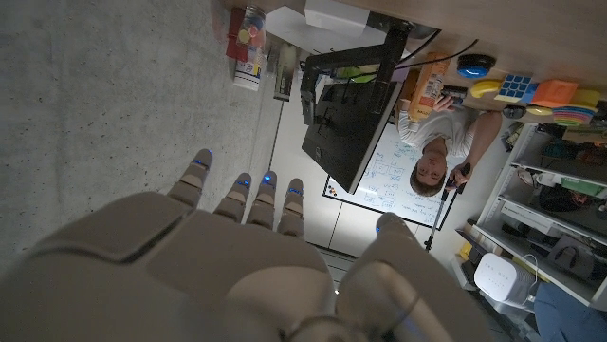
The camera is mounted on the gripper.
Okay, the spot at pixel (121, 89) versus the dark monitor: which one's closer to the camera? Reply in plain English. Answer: The closer one is the spot at pixel (121, 89).
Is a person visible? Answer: Yep.
